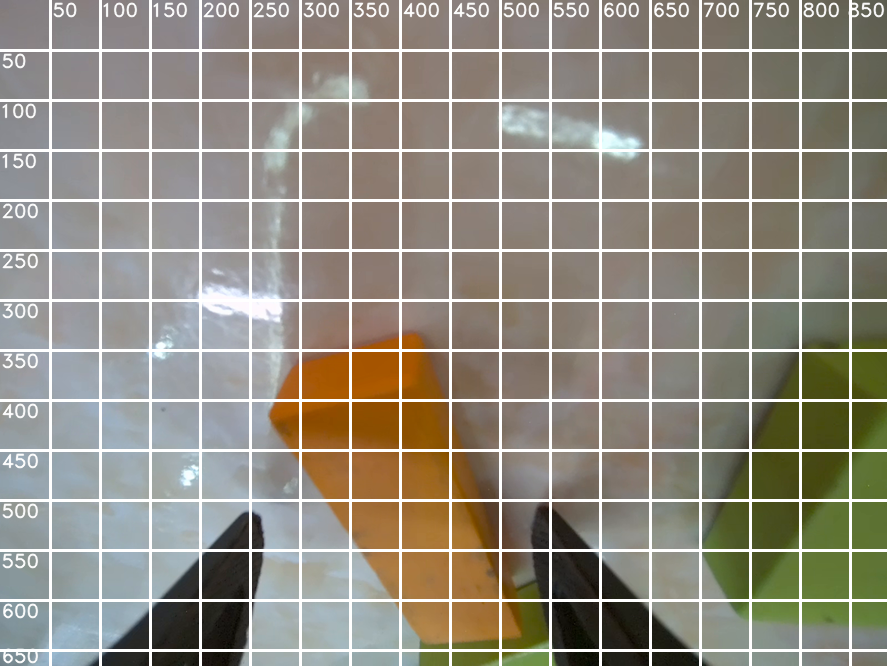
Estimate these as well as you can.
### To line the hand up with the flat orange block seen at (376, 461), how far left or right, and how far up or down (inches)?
left by 0.1 inches, up by 1.5 inches

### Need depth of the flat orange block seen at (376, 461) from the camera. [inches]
2.7 inches

